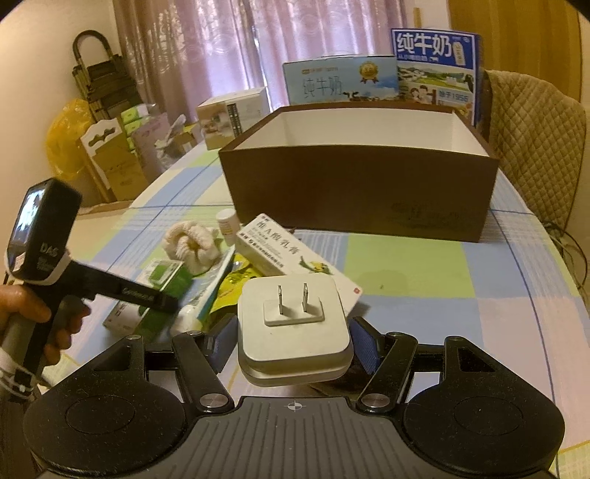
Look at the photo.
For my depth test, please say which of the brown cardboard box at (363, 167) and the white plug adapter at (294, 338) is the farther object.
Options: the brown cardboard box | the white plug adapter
the brown cardboard box
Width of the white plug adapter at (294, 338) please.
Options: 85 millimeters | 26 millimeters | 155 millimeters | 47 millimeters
47 millimeters
